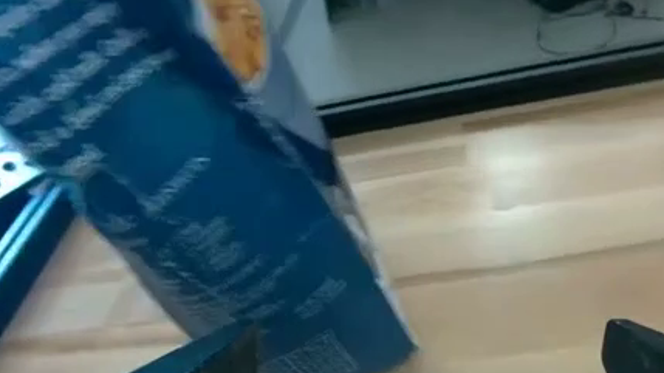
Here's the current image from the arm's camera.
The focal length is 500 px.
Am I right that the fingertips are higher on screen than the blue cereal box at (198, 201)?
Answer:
no
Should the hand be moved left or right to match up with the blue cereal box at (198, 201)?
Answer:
left
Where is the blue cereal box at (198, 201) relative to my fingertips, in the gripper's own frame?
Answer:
57 mm to the left, 25 mm up, 24 mm forward
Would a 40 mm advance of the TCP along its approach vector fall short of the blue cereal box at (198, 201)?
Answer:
no
